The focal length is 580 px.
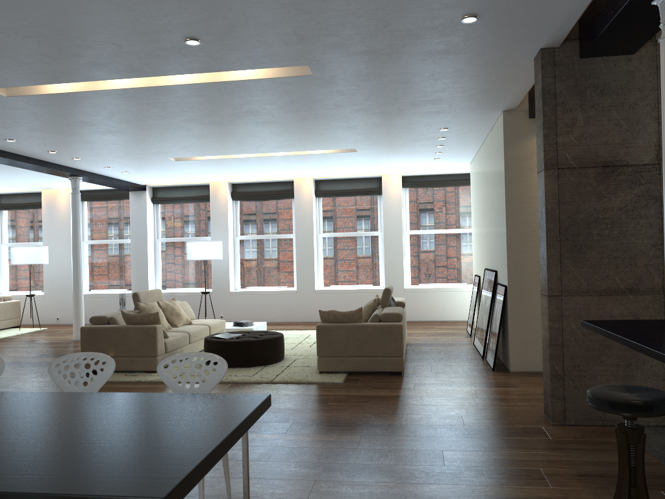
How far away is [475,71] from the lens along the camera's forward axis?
5.15 metres

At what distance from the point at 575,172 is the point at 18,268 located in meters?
12.8

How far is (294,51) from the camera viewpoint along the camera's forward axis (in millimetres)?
4508

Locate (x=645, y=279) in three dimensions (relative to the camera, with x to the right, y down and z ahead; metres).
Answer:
(2.43, 0.23, 4.47)

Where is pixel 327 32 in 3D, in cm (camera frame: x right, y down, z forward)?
(-4, -156, 416)

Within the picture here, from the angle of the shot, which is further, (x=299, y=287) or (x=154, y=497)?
(x=299, y=287)

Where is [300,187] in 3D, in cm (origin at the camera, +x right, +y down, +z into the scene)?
(-67, -130, 1204)

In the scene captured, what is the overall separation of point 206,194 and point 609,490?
10.6m

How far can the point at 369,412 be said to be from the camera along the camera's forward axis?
506cm

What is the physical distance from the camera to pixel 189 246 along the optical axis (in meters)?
11.2

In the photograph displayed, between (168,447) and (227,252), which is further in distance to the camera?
(227,252)

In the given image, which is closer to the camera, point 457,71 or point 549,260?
point 549,260

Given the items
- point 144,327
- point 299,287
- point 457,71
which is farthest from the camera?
point 299,287

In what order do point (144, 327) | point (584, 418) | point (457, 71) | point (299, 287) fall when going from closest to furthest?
1. point (584, 418)
2. point (457, 71)
3. point (144, 327)
4. point (299, 287)

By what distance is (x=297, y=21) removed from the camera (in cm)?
393

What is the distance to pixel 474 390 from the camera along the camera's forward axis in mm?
5783

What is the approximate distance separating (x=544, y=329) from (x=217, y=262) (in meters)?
8.66

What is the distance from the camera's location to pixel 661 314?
14.6 ft

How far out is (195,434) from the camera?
7.12 feet

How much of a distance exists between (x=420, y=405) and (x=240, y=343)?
8.91 feet

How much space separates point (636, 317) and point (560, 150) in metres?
1.43

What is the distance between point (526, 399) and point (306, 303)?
7.07 m

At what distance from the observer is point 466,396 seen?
5.56 meters
